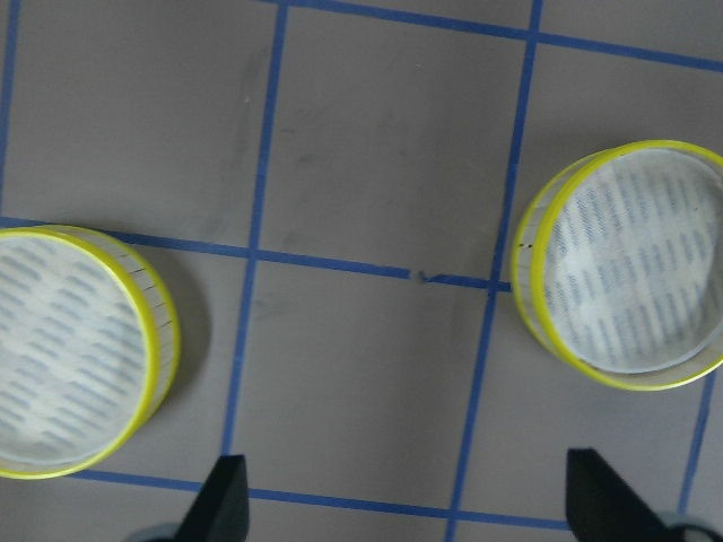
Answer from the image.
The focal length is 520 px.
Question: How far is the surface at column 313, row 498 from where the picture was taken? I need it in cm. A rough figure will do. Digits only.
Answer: 49

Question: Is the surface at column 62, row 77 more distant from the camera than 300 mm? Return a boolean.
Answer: True

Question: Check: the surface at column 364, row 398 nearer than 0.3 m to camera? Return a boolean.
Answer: False

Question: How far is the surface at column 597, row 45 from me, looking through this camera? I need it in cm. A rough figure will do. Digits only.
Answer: 45

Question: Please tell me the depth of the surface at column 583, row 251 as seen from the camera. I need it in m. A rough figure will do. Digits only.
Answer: 0.45

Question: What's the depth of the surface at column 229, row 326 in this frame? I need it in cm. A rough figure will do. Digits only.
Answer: 47

